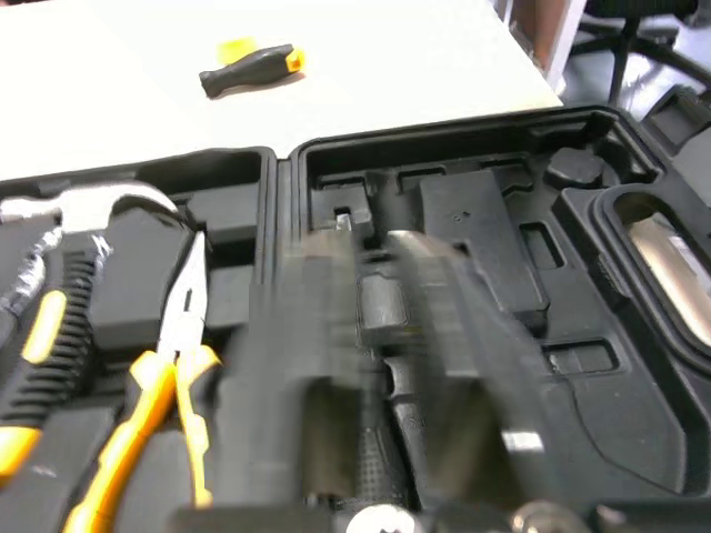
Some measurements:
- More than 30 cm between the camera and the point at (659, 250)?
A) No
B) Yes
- A
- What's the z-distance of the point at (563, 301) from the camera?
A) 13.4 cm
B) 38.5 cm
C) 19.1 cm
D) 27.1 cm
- C
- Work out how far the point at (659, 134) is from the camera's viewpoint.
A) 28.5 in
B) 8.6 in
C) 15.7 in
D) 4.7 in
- B
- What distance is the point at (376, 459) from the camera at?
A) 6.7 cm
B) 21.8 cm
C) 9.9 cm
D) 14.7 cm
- D
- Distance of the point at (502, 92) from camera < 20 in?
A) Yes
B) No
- A
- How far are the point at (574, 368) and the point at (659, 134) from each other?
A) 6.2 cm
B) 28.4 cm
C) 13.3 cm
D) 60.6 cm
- C
